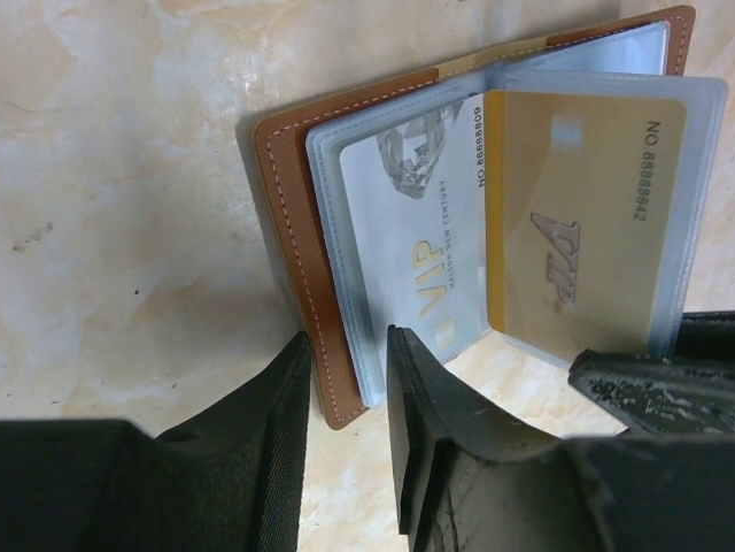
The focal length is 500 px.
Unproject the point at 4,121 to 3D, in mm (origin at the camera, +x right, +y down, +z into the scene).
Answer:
(-69, -29, 92)

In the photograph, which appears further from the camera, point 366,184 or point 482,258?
point 482,258

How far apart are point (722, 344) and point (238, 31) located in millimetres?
149

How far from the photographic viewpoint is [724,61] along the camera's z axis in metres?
0.237

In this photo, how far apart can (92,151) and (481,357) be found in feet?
0.532

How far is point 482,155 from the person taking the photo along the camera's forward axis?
152 mm

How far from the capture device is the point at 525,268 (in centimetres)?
16.3

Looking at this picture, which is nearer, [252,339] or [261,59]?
[261,59]

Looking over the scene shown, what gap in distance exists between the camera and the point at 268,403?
0.088 m

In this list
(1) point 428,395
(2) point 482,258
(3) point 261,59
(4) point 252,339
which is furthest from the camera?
(2) point 482,258

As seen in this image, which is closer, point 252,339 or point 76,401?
point 76,401

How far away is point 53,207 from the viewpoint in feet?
0.332

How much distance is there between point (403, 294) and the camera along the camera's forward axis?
15.1 cm

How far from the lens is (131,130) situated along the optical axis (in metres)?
0.105

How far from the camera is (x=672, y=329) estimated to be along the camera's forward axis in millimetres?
135

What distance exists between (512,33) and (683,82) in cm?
6.1

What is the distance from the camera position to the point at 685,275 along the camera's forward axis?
127 mm

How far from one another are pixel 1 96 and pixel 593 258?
14.5 cm

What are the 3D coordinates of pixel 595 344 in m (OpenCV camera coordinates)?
(0.070, 0.021, 0.153)

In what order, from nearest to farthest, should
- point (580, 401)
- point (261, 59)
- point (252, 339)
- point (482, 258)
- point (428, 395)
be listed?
point (428, 395), point (261, 59), point (252, 339), point (482, 258), point (580, 401)

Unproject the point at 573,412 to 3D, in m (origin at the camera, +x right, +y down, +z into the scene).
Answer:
(0.116, 0.077, 0.282)

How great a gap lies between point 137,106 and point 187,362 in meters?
0.066
